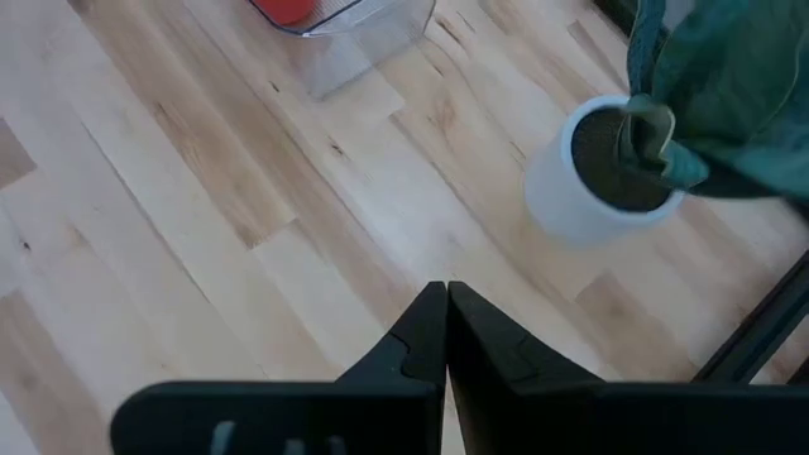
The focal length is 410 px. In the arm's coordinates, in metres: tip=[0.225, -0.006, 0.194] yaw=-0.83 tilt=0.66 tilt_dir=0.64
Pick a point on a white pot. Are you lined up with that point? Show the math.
White pot: at (571, 214)
Spot straight below the gripper: (404, 336)
Offset right in the picture ≈ 0.117 m
Offset up in the picture ≈ 0.084 m
Picture right, in the arm's axes = (cos(yaw), sin(yaw)) = (cos(-0.83), sin(-0.83)) = (0.675, -0.738)
Picture up, in the arm's axes = (-sin(yaw), cos(yaw)) = (0.738, 0.675)
Move = offset right × picture right + offset up × picture up = 0.117 × (0.675, -0.738) + 0.084 × (0.738, 0.675) = (0.141, -0.030) m
Goal = tip + move = (0.225, -0.006) + (0.141, -0.030) = (0.366, -0.036) m
Distance to move = √(0.141² + (-0.030)²) = 0.144 m
Lined up (within 0.02 m)? 0.144 ≥ 0.02, so no
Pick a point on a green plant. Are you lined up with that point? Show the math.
Green plant: at (714, 128)
Spot straight below the gripper: (404, 336)
Offset right in the picture ≈ 0.142 m
Offset up in the picture ≈ 0.092 m
Picture right, in the arm's axes = (cos(yaw), sin(yaw)) = (cos(-0.83), sin(-0.83)) = (0.675, -0.738)
Picture up, in the arm's axes = (-sin(yaw), cos(yaw)) = (0.738, 0.675)
Move = offset right × picture right + offset up × picture up = 0.142 × (0.675, -0.738) + 0.092 × (0.738, 0.675) = (0.164, -0.043) m
Goal = tip + move = (0.225, -0.006) + (0.164, -0.043) = (0.389, -0.049) m
Distance to move = √(0.164² + (-0.043)²) = 0.170 m
Lined up (within 0.02 m)? 0.170 ≥ 0.02, so no
